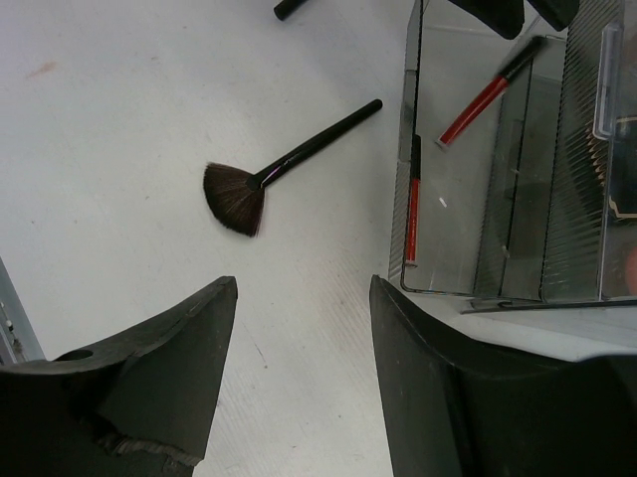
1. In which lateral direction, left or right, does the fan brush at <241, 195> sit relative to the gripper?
Left.
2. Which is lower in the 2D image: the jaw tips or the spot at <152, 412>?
The spot at <152, 412>.
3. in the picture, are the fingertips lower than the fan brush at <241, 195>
Yes.
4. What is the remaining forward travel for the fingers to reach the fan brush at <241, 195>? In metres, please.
0.17 m.
